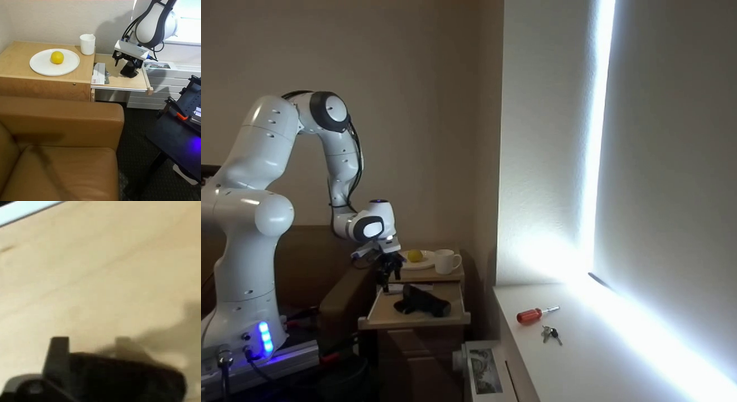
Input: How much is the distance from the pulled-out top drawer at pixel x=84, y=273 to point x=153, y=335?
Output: Around 6.0 centimeters.
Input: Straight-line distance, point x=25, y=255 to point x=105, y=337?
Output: Straight line: 7.0 centimeters.
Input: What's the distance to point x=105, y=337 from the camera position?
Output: 23.8 centimeters, roughly.
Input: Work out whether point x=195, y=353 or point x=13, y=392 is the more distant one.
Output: Point x=195, y=353 is farther.
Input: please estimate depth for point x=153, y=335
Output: 24.1 centimeters.
